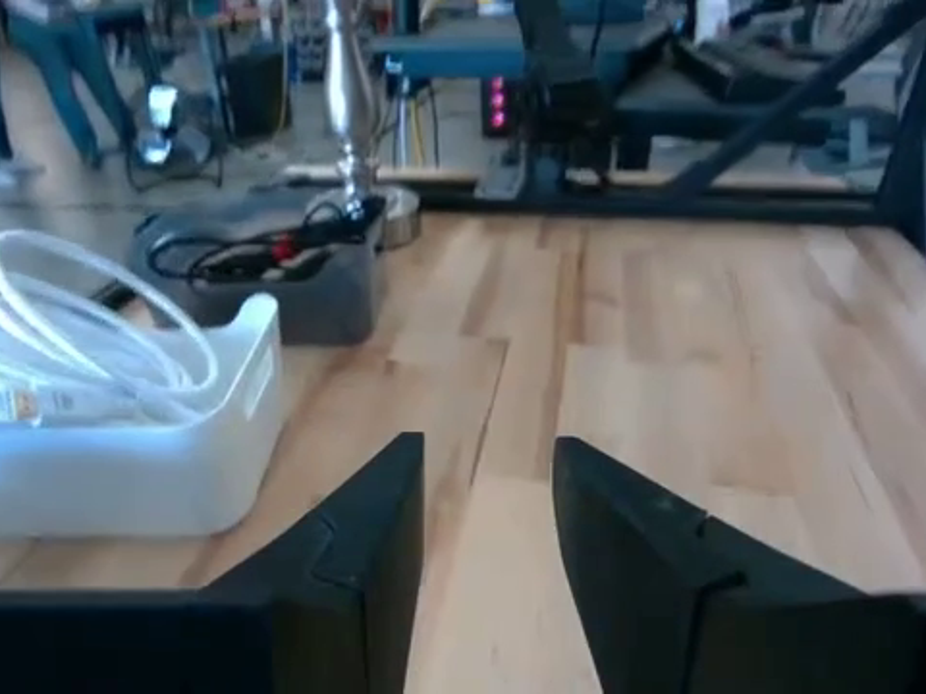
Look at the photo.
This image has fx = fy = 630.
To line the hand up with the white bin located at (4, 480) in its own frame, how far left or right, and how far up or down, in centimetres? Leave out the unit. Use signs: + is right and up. [-22.5, -11.1]
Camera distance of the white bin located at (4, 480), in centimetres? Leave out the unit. 31.1
